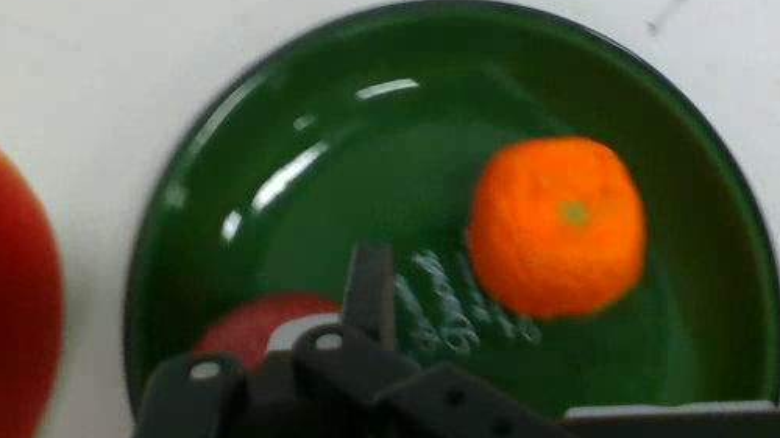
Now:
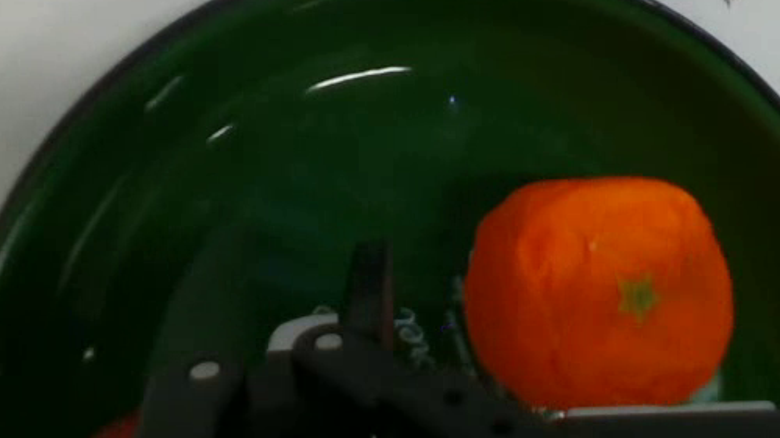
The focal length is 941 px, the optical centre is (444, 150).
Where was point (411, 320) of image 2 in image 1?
[431, 258]
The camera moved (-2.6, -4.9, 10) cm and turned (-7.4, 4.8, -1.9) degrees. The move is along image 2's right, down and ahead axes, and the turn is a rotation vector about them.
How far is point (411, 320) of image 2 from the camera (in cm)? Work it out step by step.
Match in image 1: (431, 258)
Lens distortion: small
Without the rotation = (431, 258) rotated by (7.4, -4.8, 1.9) degrees = (351, 134)
Disparity in y = 134 - 320 = -186 px
Pixels from centre = 134 - 150 = -16 px
Depth = (focal length · move down - pixels from centre · move ahead) / disparity = (941 · (-4.9) - (-16) · 10) / (-186) = (-4610.9 - (-160)) / (-186) = -4450.9 / (-186) = 23.9 cm
